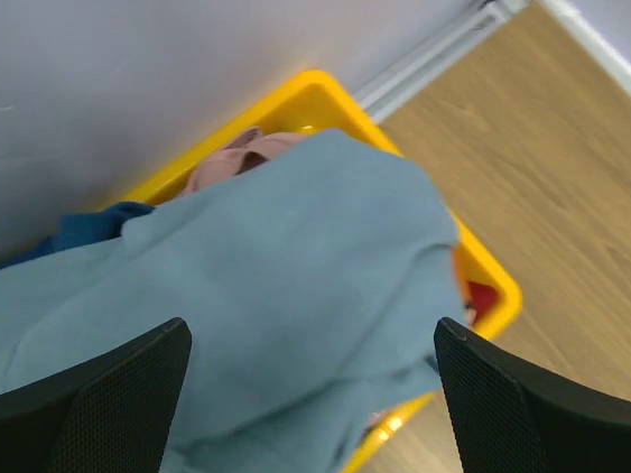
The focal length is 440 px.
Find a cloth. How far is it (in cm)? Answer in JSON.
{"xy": [82, 229], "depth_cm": 21.7}
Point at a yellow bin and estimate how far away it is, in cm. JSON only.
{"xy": [311, 103], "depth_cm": 35.1}
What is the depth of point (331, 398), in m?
0.187
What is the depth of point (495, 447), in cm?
9.8
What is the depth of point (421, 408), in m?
0.366
